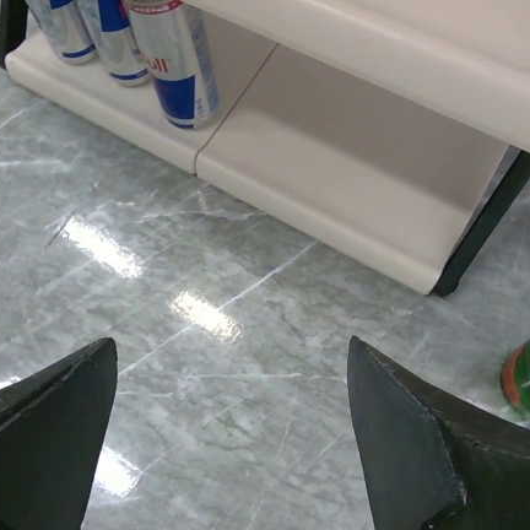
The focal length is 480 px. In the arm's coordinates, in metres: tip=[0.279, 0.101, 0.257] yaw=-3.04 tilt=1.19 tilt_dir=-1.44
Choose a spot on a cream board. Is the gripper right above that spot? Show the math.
Cream board: pixel (510, 68)
Where the gripper would land: (267, 410)
Offset right in the image ≈ 0.112 m
Offset up in the image ≈ 0.118 m
Image right, in the arm's axes = (cos(yaw), sin(yaw)) = (cos(-3.04), sin(-3.04)) = (-0.995, -0.101)
Image up, in the arm's axes = (-sin(yaw), cos(yaw)) = (0.101, -0.995)
Move = offset right × image right + offset up × image up = 0.112 × (-0.995, -0.101) + 0.118 × (0.101, -0.995) = (-0.100, -0.129) m
Target = tip + move = (0.279, 0.101) + (-0.100, -0.129) = (0.179, -0.028) m
Length of the move = √((-0.100)² + (-0.129)²) = 0.163 m
Lined up (within 0.02 m)? 0.163 ≥ 0.02, so no
